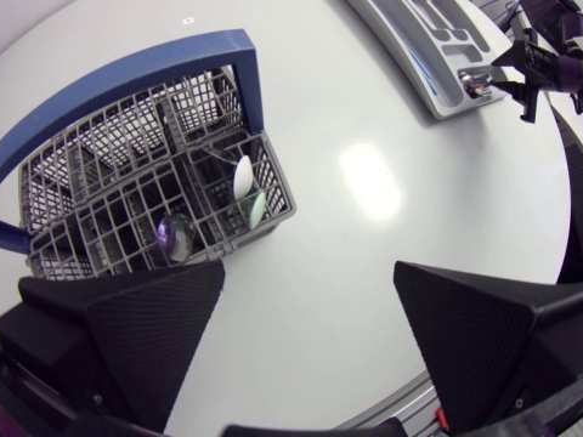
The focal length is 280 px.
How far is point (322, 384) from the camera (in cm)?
26.8
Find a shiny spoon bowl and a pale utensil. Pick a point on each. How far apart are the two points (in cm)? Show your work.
Shiny spoon bowl: at (170, 237), depth ≈ 14.4 cm
Pale utensil: at (245, 180), depth ≈ 16.2 cm
Difference in the image plane ≈ 5.4 cm
Depth difference = 16.2 - 14.4 = 1.8 cm
Straight-line distance = sqrt(difference in the image plane^2 + depth difference^2) = sqrt(5.4^2 + 1.8^2) = 5.7 cm
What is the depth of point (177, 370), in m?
0.07
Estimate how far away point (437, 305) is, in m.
0.07
